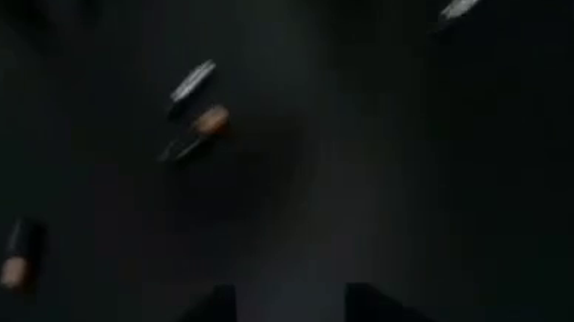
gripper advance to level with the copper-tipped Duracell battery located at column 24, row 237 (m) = 0.20
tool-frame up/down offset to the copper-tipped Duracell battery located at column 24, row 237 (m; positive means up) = -0.07
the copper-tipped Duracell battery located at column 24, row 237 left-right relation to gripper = left
